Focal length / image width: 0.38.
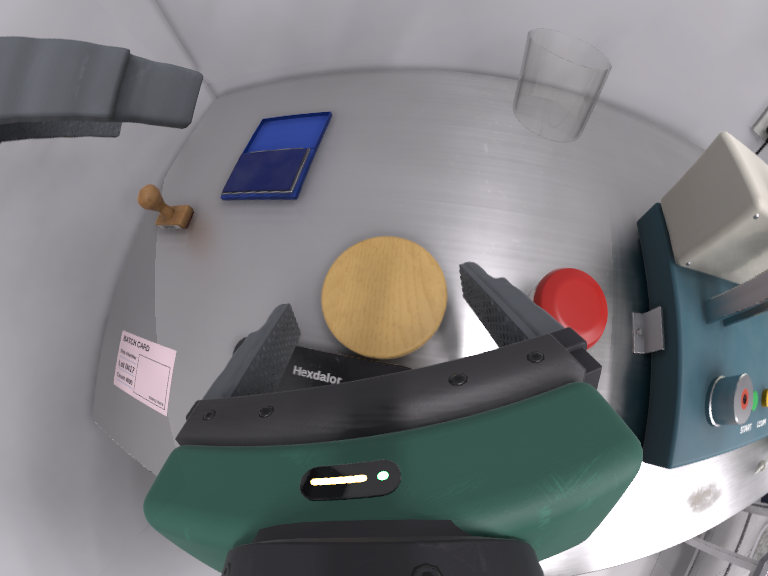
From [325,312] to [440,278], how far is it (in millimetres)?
93

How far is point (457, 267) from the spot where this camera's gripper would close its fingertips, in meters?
0.10

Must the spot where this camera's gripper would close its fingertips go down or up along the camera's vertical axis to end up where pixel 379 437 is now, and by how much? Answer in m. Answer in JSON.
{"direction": "down", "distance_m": 0.023}

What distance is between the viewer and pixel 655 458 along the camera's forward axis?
0.14 metres

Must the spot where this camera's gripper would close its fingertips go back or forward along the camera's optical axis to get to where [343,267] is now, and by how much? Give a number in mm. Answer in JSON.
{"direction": "forward", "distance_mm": 49}

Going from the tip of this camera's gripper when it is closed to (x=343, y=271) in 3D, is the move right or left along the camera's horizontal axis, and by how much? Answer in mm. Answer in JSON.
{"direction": "left", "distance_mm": 28}

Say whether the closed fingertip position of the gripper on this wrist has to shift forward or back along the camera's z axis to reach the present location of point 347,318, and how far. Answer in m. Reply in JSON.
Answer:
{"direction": "forward", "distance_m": 0.035}

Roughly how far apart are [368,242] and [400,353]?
0.309 feet

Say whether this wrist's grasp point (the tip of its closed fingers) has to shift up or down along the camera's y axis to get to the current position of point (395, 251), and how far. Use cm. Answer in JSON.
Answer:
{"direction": "up", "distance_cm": 3.8}

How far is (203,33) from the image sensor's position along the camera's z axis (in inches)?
11.32

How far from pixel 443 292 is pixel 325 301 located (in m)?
0.09

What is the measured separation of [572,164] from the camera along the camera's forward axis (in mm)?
272

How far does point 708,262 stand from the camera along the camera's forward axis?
0.14 m

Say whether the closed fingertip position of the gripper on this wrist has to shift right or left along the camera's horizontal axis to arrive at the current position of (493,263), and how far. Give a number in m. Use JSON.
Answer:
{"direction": "right", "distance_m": 0.102}

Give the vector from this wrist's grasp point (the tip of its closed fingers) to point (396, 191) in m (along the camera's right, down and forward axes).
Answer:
(0.017, -0.105, 0.098)

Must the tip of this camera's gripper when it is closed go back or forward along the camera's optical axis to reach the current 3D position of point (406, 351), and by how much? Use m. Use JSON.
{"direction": "forward", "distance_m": 0.022}

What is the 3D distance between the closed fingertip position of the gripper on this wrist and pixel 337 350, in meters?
0.08

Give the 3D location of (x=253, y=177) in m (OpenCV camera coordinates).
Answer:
(-0.153, -0.129, 0.302)

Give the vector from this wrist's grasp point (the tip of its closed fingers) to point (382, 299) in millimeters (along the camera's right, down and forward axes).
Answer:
(4, 1, 36)

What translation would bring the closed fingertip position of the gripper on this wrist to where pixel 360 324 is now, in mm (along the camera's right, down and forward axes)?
(-13, 19, 32)
